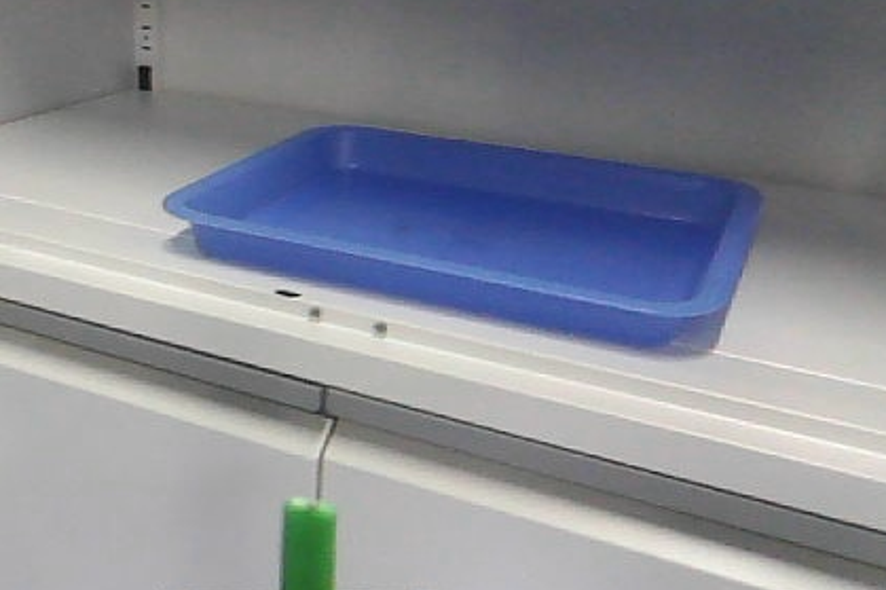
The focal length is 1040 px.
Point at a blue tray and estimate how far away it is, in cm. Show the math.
Location: (614, 250)
Opposite edges: (204, 179), (739, 272)
Apparent size = √((739 − 204)² + (272 − 179)²) = 543 px
Actual size ≈ 32.4 cm
Distance = focal length × actual size / apparent size = 1040 × 32.4 / 543 = 62.1 cm
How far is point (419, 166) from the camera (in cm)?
78.0
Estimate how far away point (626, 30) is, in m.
0.827
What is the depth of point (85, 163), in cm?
80.6
